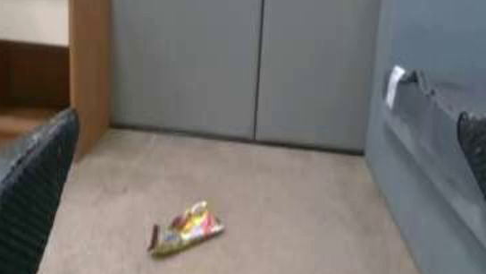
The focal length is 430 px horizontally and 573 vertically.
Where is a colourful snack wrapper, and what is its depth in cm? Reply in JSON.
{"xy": [186, 228], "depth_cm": 97.8}
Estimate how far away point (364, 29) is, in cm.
140.7
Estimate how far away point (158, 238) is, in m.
0.918
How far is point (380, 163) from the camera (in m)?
1.271
